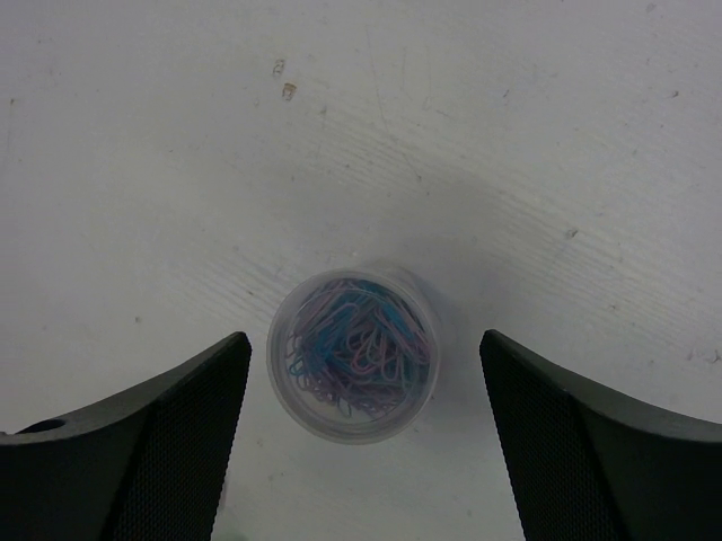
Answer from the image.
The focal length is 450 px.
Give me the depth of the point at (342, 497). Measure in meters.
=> 0.209 m
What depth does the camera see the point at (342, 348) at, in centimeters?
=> 15.5 cm
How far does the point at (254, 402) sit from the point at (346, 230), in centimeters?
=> 9.4 cm
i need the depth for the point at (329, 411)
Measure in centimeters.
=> 15.6 cm
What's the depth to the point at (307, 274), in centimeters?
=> 19.9 cm
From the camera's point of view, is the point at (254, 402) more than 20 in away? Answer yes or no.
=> no
